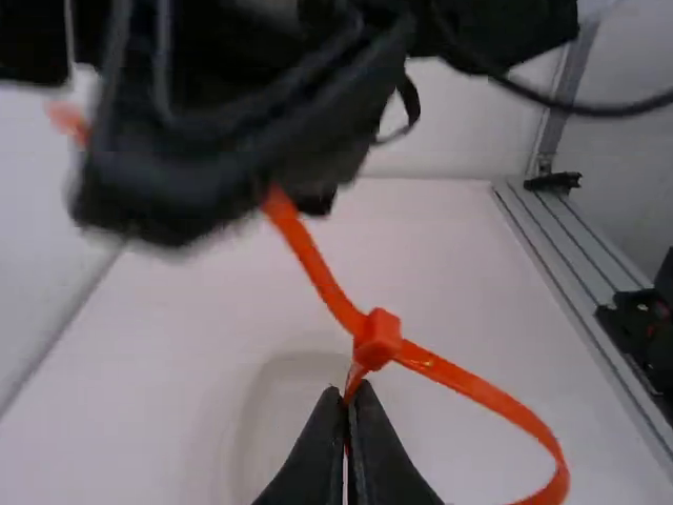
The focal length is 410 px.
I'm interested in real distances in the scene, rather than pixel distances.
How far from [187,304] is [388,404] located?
30.3 centimetres

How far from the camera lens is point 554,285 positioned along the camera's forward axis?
60.4 cm

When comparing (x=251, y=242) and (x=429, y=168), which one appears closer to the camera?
(x=251, y=242)

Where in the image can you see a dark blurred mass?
(221, 137)

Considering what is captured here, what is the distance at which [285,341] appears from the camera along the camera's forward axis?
0.510 m

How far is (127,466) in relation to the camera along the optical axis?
381mm

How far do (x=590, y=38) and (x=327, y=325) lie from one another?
0.671 meters

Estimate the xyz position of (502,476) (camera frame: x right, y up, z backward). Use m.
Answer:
(0.148, -0.207, -0.384)

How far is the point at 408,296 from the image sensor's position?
58.5cm

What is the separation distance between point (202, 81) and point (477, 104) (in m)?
0.812

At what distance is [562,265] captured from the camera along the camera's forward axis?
2.045 feet

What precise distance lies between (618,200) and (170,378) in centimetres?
95.0

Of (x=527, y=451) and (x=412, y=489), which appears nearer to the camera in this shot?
(x=412, y=489)

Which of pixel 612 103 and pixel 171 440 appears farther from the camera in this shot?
pixel 612 103

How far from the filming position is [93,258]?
2.005ft

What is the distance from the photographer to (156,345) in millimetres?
501

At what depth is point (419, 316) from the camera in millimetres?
553

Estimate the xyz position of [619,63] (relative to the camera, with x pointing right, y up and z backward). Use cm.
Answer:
(49.8, 35.0, -73.7)
